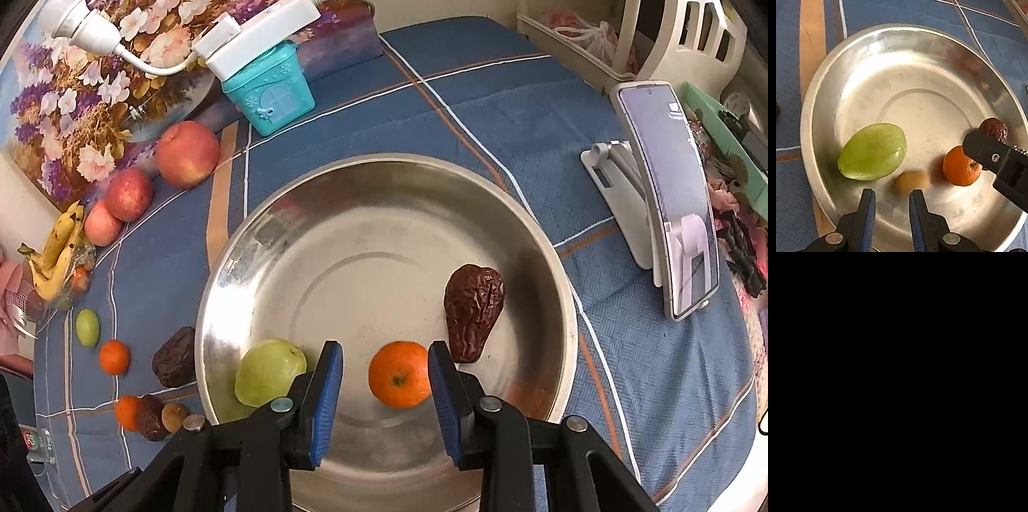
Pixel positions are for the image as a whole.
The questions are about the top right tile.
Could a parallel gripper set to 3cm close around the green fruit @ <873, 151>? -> no
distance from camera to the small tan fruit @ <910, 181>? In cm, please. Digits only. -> 17.4
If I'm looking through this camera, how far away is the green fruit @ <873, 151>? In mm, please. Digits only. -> 150
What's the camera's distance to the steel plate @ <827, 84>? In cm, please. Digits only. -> 16.2
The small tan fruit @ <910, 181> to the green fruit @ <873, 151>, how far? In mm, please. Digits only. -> 45
